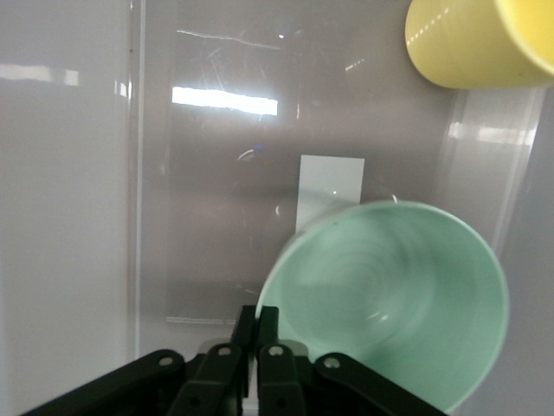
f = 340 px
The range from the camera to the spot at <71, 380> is 8.0 inches.
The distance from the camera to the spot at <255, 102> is 6.9 inches.
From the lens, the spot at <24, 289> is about 7.5 inches away.
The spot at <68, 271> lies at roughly 7.4 inches from the camera.
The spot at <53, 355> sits 7.8 inches from the camera.
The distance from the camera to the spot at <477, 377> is 6.3 inches.
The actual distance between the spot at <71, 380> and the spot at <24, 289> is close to 2.5 inches.
